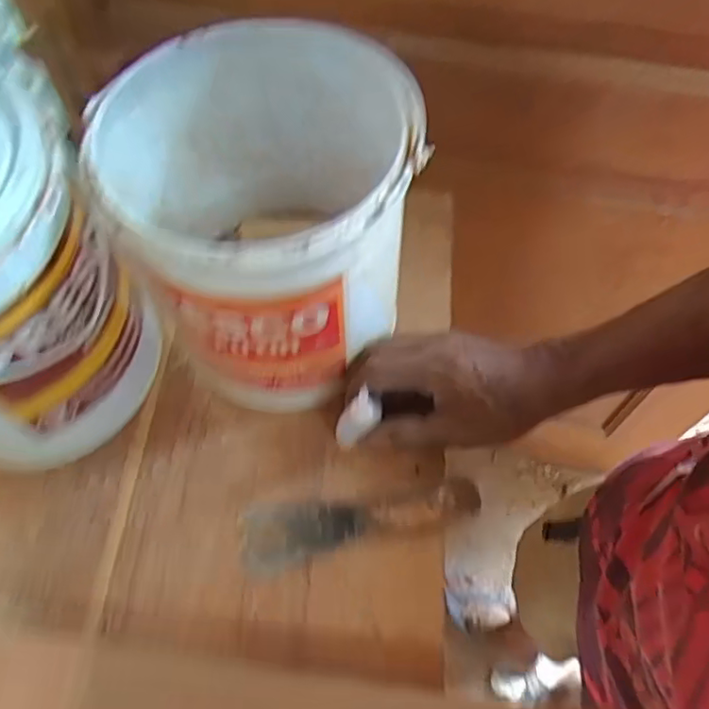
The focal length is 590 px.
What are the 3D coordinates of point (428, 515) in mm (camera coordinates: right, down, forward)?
(49, 108, 393)

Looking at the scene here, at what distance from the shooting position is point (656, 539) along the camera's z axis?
0.423 m

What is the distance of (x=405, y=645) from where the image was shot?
38.1 centimetres

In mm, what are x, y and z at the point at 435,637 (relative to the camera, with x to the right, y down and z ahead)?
(53, 185, 384)

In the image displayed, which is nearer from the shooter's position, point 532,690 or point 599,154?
point 599,154

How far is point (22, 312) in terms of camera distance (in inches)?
12.39

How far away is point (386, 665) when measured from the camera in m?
0.367

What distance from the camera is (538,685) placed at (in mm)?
1116

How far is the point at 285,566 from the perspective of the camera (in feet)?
1.327

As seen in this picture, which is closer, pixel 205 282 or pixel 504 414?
pixel 205 282

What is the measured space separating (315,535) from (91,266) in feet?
0.746

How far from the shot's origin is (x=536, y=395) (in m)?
0.402

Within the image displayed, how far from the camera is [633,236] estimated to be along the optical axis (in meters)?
0.731

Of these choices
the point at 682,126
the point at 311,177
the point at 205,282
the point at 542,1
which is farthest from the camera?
the point at 682,126

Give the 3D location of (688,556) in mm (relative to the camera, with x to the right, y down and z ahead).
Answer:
(203, 122, 357)

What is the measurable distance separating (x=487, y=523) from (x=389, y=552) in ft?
3.013

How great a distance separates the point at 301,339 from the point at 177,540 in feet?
0.567

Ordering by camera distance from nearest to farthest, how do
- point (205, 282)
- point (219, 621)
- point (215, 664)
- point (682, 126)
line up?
point (205, 282) → point (215, 664) → point (219, 621) → point (682, 126)

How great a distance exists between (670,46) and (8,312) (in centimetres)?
58.2

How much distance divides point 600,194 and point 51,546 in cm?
64.8

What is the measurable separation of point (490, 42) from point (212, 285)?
47.1 cm

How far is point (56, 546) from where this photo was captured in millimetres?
406
